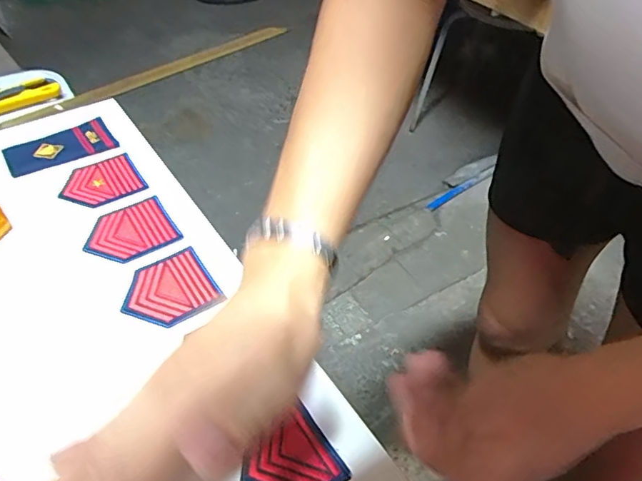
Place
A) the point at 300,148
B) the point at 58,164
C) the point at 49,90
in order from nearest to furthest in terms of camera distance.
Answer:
the point at 300,148 → the point at 58,164 → the point at 49,90

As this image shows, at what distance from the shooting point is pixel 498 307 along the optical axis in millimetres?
625

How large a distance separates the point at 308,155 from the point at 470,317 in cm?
103.4

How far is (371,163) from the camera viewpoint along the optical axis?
30.9 cm

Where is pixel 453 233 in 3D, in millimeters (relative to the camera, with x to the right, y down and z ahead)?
(392, -22, 1472)

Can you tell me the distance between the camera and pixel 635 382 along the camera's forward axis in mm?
259

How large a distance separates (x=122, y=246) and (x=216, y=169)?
119.3cm

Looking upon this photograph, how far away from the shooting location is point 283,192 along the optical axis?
0.994 ft

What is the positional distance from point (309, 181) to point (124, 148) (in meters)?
0.272

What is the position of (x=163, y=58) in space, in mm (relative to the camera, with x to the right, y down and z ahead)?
(-781, -907, 2443)

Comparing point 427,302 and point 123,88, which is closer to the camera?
point 123,88

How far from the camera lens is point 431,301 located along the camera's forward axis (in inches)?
51.96

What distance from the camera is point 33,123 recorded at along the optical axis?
513 mm

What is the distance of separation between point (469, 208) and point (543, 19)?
1.915 feet

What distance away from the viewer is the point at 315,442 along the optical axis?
29.0 cm

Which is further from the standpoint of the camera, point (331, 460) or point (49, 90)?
point (49, 90)

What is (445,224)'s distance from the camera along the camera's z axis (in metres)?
1.499

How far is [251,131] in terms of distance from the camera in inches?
66.68

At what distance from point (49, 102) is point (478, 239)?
1.168 metres

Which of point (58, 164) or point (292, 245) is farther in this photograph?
point (58, 164)

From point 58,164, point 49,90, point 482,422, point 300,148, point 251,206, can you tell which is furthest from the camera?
point 251,206

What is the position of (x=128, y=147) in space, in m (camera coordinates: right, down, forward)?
(-0.193, -0.093, 0.490)

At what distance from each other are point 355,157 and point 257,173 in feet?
4.243
